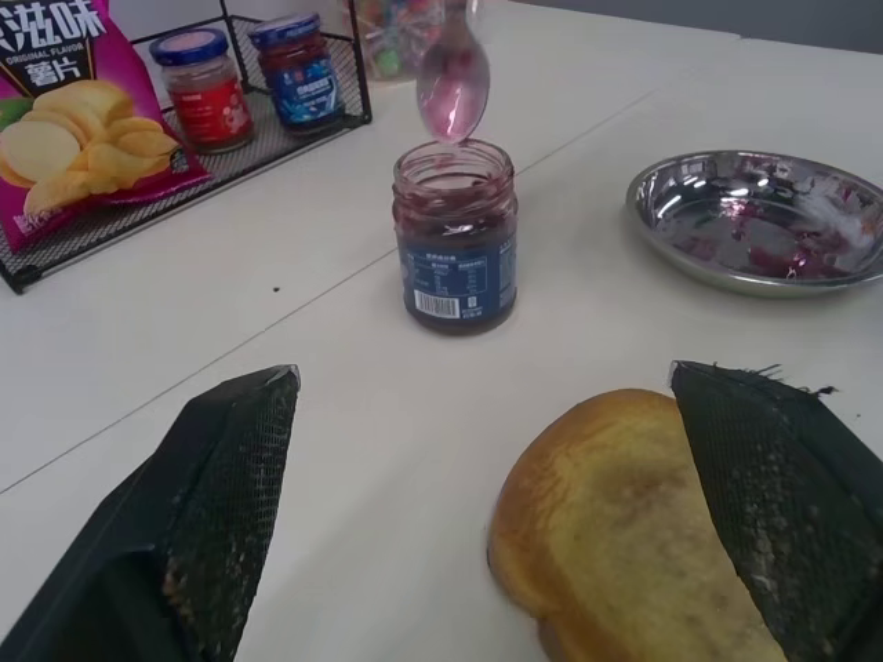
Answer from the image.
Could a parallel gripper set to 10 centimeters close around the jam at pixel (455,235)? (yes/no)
yes
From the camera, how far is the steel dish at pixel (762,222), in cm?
approximately 31.2 centimeters
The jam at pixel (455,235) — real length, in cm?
approximately 8.6 centimeters
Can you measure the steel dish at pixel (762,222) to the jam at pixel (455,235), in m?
approximately 0.197 meters
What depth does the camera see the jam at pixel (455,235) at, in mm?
approximately 231 millimeters
